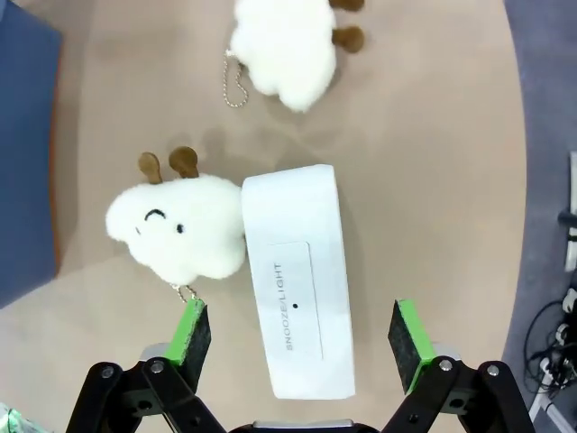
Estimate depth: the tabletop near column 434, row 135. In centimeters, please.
20.7

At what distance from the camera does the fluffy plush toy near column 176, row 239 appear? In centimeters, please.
18.8

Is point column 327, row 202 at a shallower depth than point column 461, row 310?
yes

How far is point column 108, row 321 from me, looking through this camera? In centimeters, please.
25.8

